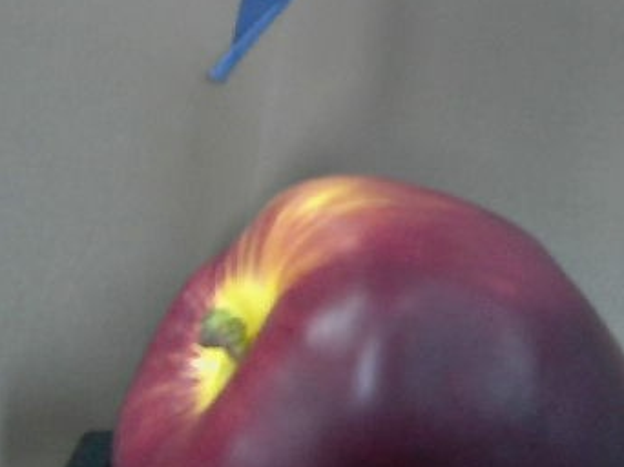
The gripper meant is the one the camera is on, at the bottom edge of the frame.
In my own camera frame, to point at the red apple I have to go up.
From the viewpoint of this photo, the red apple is 0.113 metres away.
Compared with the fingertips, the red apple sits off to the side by 0.004 metres left.
